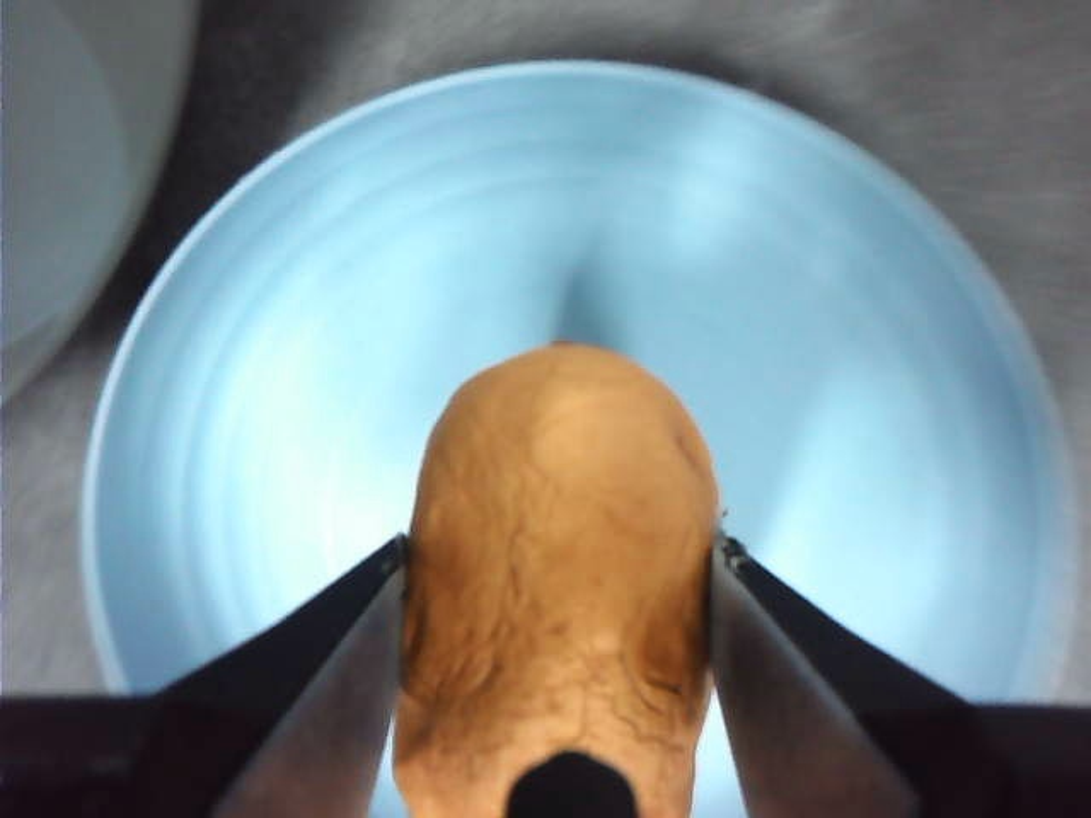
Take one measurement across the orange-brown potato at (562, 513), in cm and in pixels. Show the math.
Actual size ~ 6.3 cm
Edges: (550, 756), (572, 344)
Apparent size = sqrt((572 - 550)**2 + (756 - 344)**2) = 413 px
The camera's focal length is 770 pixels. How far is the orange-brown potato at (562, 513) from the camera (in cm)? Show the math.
Depth = focal length * actual size / apparent size = 770 * 6.3 / 413 = 11.7 cm
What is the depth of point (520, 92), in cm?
14.7
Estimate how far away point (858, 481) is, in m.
0.178
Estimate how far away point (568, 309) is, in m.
0.171
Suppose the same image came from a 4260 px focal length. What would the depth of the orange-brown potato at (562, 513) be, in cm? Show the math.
Depth = focal length * actual size / apparent size = 4260 * 6.3 / 413 = 65.0 cm
